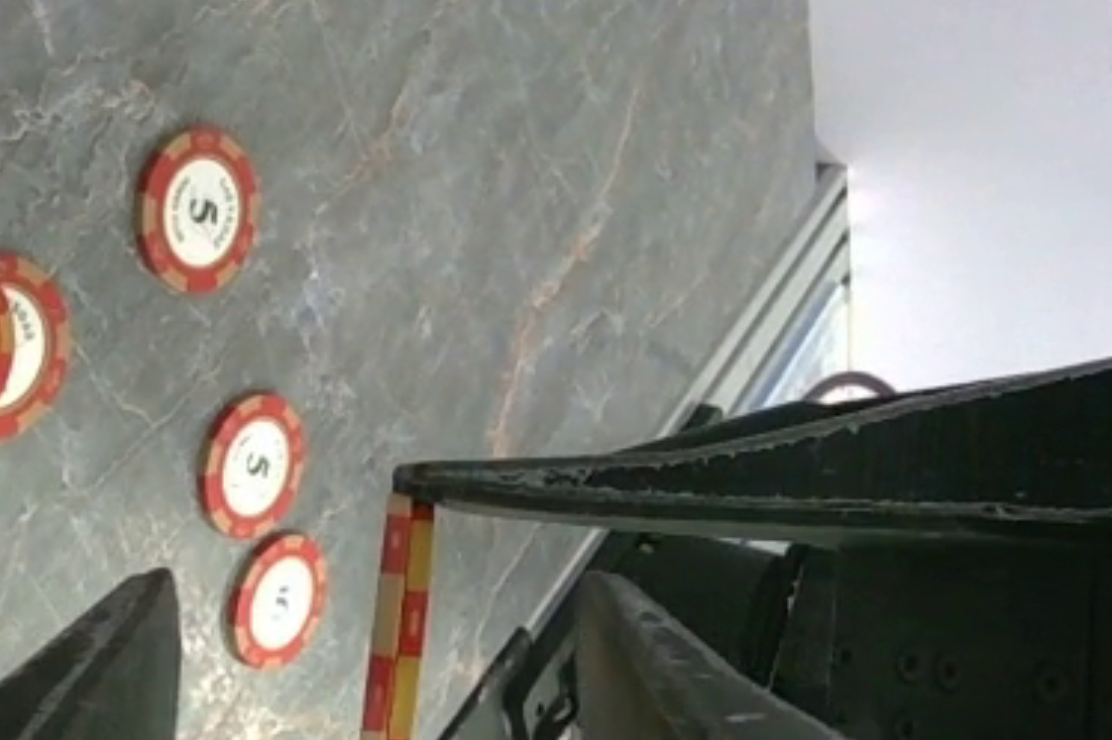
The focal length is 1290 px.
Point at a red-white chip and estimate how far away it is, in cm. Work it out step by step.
Pixel: (280, 601)
Endpoints: (279, 536), (279, 667)
Size in pixels = 667 − 536 = 131 px
Actual size ≈ 4.0 cm
Distance = focal length × actual size ÷ size in pixels = 1290 × 4.0 ÷ 131 = 39.4 cm
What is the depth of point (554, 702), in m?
0.520
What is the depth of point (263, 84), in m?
0.327
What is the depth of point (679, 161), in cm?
54.7
